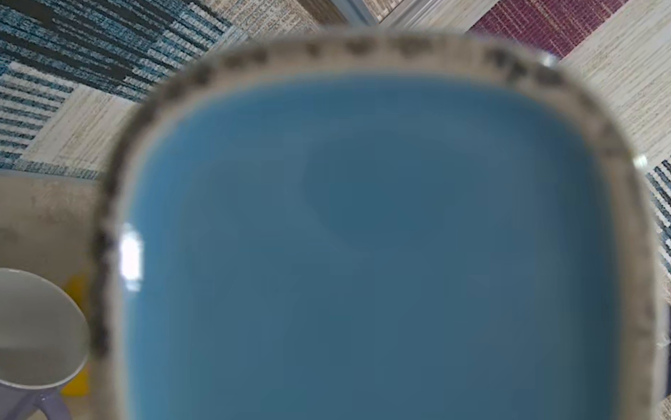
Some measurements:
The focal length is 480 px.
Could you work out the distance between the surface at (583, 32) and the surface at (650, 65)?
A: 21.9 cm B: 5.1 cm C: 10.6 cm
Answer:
C
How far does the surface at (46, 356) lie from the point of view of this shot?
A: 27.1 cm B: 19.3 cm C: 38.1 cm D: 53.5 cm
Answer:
C
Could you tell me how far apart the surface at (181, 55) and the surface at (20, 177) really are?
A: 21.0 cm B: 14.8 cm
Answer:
A
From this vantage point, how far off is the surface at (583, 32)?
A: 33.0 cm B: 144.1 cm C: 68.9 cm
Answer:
C
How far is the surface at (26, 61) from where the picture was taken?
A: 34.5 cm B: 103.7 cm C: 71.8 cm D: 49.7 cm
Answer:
D
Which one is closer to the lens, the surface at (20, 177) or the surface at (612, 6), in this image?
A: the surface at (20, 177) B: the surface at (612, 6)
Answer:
A
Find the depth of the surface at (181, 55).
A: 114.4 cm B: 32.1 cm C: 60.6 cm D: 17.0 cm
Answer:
C
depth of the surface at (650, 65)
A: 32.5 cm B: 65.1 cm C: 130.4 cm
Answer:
B
